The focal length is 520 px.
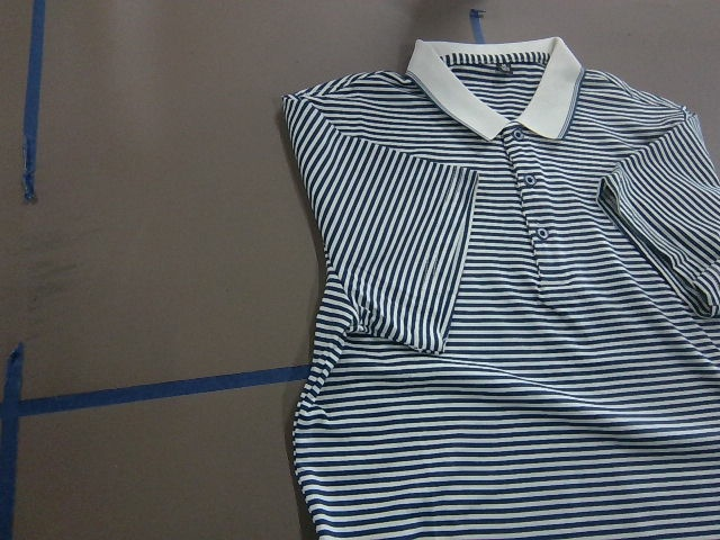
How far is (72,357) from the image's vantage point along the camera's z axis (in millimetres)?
341

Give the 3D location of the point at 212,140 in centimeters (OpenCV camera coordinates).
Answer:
(-12.0, -10.8, 42.3)

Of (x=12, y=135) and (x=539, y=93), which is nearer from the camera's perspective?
(x=12, y=135)

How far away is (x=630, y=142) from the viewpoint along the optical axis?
1.684 ft

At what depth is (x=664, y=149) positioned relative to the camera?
507 mm

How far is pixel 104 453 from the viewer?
324 mm

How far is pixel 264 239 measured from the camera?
0.400m

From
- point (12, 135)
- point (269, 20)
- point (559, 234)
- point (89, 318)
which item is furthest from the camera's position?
point (269, 20)

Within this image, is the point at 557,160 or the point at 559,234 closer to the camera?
the point at 559,234

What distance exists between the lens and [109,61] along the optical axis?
1.417 ft

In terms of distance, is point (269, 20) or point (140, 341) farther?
point (269, 20)

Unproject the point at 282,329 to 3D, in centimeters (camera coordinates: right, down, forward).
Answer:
(-5.6, 4.0, 37.7)

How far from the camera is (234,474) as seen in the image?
0.335 meters

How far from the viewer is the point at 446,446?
365 millimetres

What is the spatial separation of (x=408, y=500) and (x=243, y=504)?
107 mm

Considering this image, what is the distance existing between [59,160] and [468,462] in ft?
1.217

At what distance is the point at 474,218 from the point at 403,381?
0.517ft

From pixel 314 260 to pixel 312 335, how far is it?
6.0cm

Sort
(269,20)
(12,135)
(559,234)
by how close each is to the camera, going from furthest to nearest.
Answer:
(269,20)
(559,234)
(12,135)

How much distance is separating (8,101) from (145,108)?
0.329 feet

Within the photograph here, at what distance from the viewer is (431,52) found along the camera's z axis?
48.9 centimetres

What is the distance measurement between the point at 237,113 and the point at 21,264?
0.654ft

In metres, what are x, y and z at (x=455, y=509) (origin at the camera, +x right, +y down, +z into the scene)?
(0.063, 0.158, 0.350)
